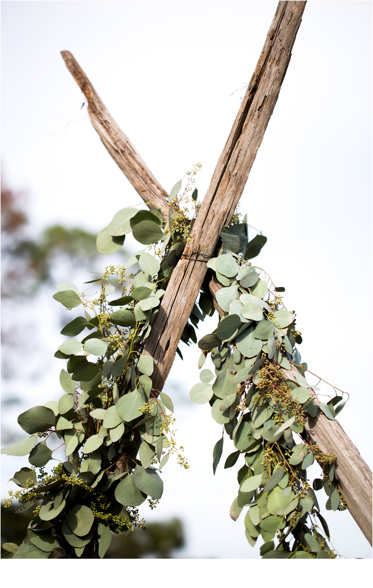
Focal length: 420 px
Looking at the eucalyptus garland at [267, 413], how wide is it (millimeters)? 208 mm
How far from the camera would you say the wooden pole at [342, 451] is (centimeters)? 65.4 cm
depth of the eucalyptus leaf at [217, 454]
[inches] 28.3 in
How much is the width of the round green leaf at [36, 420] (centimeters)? 4.7 cm
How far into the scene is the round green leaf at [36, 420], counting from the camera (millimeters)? 748 mm
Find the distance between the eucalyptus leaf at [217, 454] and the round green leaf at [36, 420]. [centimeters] 32.6 cm
